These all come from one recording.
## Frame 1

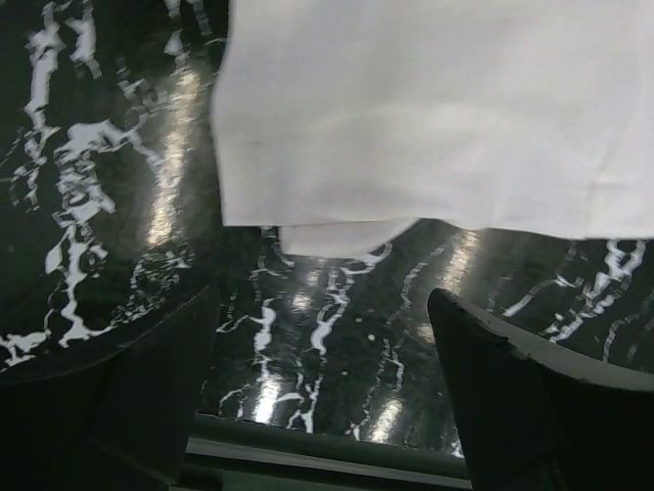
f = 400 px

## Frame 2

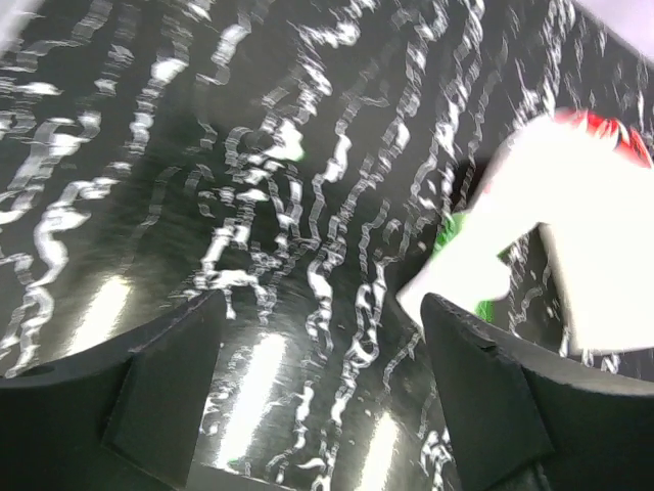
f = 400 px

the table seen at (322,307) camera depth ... 37.5cm.
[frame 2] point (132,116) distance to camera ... 33.9cm.
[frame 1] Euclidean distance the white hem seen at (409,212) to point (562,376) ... 14.6cm.
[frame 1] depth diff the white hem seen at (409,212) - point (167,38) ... 4.2cm.
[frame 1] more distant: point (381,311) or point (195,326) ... Point (381,311).
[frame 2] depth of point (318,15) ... 41.5cm.
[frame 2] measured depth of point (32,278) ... 29.9cm.
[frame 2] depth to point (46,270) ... 30.3cm.
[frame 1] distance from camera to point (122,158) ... 18.7cm.
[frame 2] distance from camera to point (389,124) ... 42.7cm.
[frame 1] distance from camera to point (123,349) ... 8.4cm.
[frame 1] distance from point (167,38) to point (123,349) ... 14.4cm.
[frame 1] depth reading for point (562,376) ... 7.3cm.
